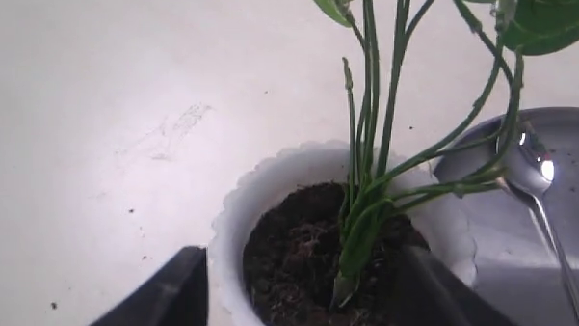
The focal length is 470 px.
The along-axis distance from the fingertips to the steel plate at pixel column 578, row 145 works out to 0.236 m.
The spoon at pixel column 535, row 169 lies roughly 0.281 m from the fingertips.
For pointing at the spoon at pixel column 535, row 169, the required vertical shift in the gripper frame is down.
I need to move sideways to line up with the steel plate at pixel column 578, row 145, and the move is 0.207 m to the right.
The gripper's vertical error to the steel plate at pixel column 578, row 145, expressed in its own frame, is 0.048 m down.
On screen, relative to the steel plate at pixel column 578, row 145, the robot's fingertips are lower.
